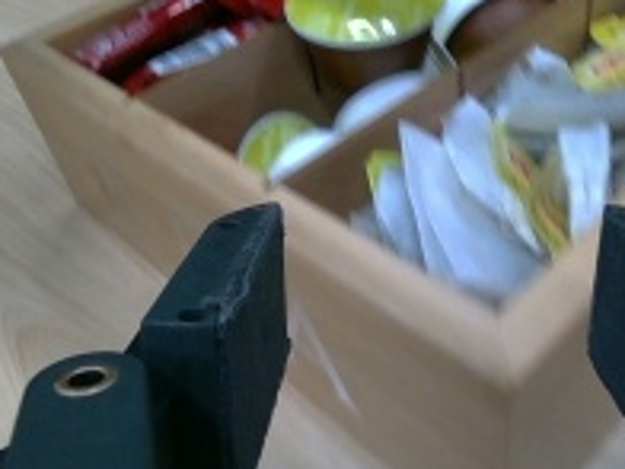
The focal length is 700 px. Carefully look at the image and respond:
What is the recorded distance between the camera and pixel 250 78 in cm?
24.0

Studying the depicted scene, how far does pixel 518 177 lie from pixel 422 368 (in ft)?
0.18

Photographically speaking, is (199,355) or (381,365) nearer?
(199,355)

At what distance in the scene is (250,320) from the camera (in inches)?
3.21

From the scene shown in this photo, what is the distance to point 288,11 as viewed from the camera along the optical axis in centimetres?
22.7

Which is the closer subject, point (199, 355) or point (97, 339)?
point (199, 355)

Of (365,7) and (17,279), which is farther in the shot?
(17,279)

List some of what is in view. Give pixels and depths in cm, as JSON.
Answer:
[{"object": "yellow-topped capsule", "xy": [361, 4], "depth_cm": 22.2}, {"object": "box wall", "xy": [189, 157], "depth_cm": 18.8}]

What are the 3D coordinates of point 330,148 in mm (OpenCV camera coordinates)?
(5, -22, 180)

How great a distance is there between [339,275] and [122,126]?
0.314 ft

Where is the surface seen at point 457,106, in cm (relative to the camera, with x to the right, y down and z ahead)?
(4.3, -3.7, 20.0)

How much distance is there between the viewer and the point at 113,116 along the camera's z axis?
0.21 m

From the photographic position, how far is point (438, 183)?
0.519 ft

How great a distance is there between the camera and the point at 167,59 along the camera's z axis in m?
0.23

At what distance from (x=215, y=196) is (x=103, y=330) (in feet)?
0.32

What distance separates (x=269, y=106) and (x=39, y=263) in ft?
0.37

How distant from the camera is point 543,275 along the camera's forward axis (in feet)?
0.44

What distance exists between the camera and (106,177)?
0.24 m
